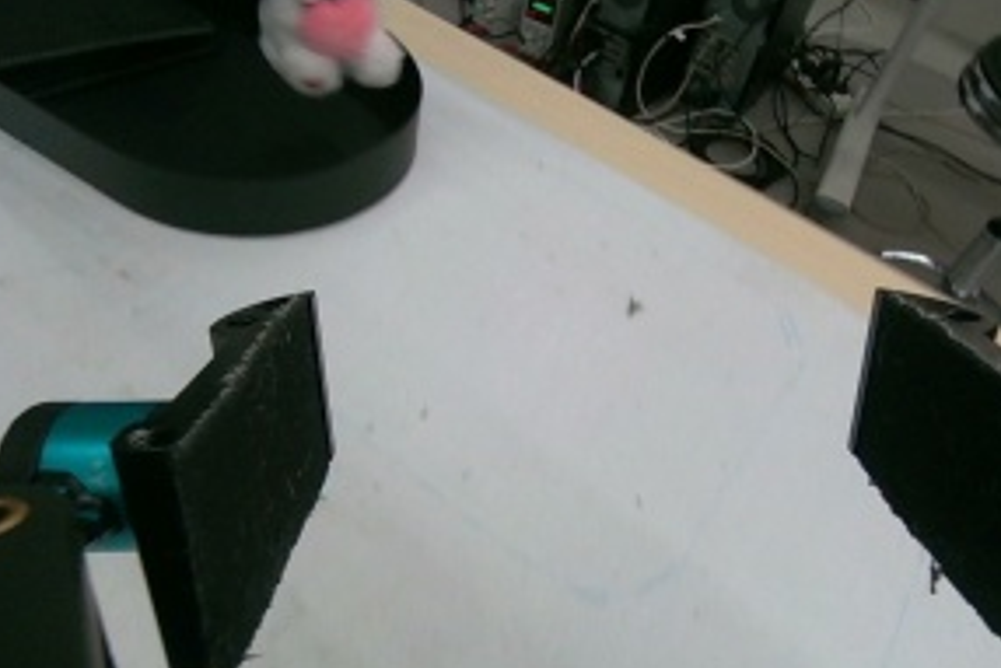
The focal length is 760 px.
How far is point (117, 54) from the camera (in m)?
0.357
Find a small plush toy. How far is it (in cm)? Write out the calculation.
Position in the image: (323, 40)
Opposite edges: (261, 31), (375, 17)
Apparent span = sqrt((375 - 261)**2 + (31 - 17)**2) = 115 px
Real span ~ 4.7 cm
Depth = focal length * real span / apparent span = 760 * 4.7 / 115 = 31.1 cm
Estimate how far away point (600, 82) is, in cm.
157.9
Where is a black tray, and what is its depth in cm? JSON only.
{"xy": [96, 54], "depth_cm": 35.0}
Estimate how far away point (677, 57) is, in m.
1.569
